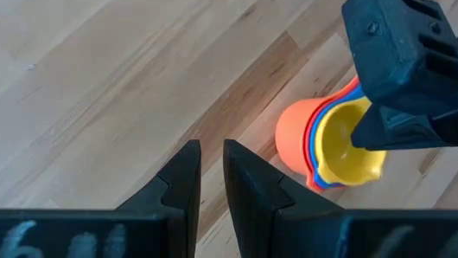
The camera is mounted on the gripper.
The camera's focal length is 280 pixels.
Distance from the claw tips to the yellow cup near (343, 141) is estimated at 21 centimetres.
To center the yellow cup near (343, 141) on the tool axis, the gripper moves 14 centimetres to the right and 7 centimetres down.
